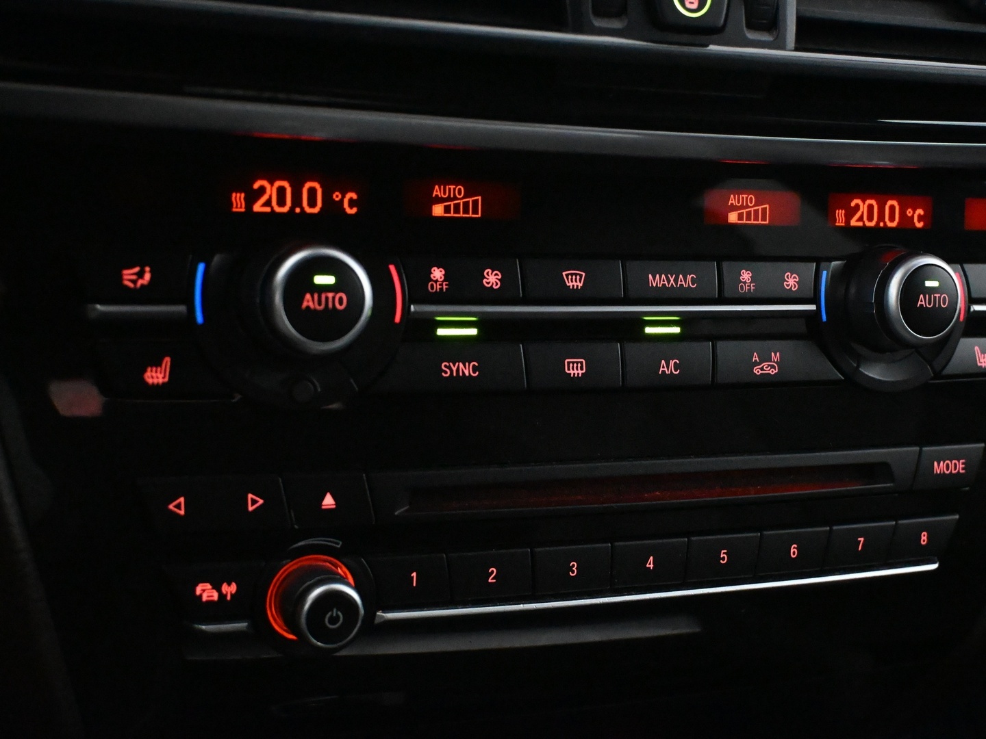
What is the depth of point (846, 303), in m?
0.35
